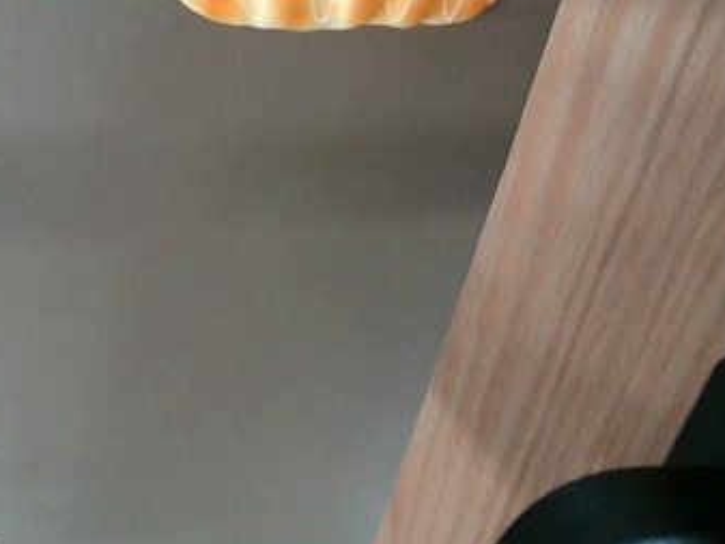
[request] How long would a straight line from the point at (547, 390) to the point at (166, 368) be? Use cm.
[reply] 27.3
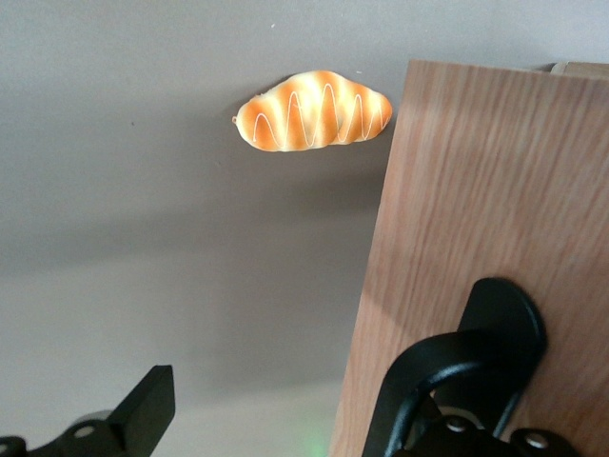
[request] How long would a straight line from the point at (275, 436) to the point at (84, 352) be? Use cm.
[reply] 29.0
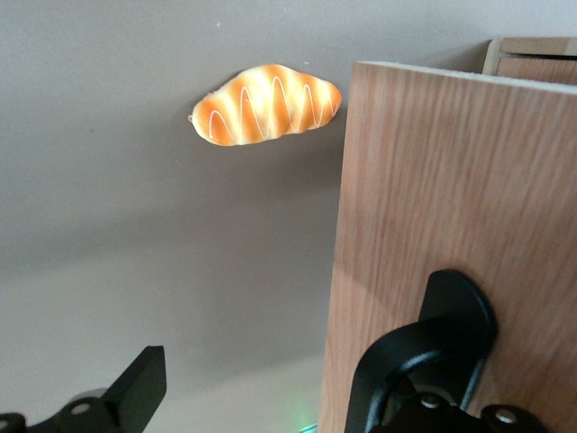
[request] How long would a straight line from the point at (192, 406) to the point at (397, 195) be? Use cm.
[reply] 45.7
